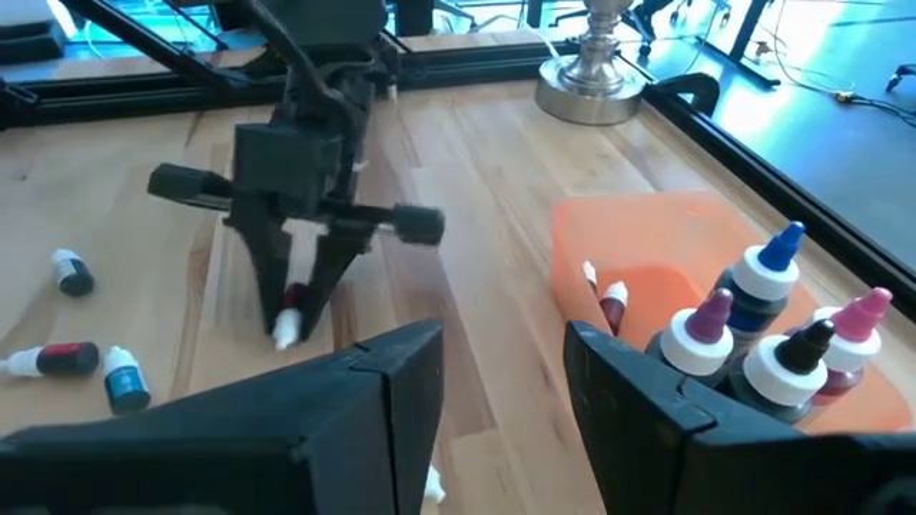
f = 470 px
On which side, left or right, of the fingers is the dark food coloring bottle at column 692, row 345?
Right
On which side, left or right, of the fingers is the blue-tipped cap?
Right
How far forward along the gripper's axis does the dark food coloring bottle at column 692, row 345 sit relative to the gripper's fingertips, in centimeters? Roughly is fine.
Approximately 8cm
Is the gripper going to be short of the blue-tipped cap even after moving 9cm in the direction it points? True or false?
True
